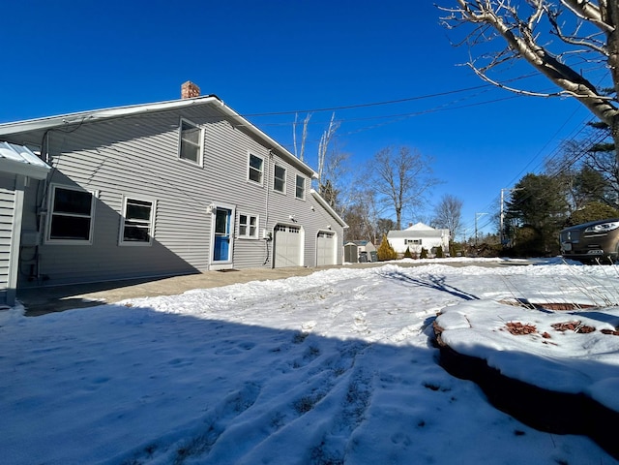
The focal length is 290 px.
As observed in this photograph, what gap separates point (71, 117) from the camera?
6.20 meters

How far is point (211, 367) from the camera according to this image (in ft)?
8.26

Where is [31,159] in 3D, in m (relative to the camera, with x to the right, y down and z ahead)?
(-4.32, -1.14, 4.53)

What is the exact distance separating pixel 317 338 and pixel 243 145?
10.1m

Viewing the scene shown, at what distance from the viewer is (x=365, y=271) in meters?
10.9

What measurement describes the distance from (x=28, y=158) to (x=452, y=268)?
39.7ft

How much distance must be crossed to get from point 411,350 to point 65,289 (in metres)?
6.68

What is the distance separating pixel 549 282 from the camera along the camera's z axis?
6.41 m

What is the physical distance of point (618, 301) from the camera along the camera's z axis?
12.1 feet

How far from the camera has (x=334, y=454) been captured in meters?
1.47

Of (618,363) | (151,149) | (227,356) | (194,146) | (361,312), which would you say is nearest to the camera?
(618,363)

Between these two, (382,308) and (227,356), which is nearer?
(227,356)

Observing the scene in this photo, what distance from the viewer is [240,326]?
379cm

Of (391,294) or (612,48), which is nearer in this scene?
(612,48)

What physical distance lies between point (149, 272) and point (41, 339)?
16.9 feet

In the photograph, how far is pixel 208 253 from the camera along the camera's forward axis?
9914 millimetres

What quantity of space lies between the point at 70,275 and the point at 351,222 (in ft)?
126

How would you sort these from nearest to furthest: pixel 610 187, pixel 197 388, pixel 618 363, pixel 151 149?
pixel 618 363 < pixel 197 388 < pixel 151 149 < pixel 610 187

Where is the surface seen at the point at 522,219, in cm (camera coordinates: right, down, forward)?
(1979, -121, 2705)

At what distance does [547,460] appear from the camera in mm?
1310

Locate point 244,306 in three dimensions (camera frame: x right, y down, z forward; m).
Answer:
(-1.14, 1.29, 5.09)

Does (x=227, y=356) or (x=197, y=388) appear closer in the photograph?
(x=197, y=388)

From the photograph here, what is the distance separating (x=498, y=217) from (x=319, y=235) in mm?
26475
